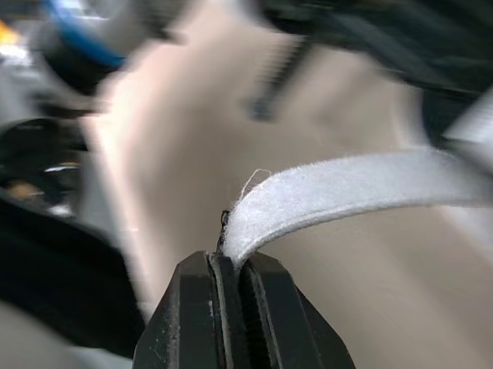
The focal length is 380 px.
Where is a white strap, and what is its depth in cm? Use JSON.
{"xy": [346, 190], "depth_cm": 7.5}
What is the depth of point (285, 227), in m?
0.07
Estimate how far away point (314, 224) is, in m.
0.07
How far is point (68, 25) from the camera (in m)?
0.20
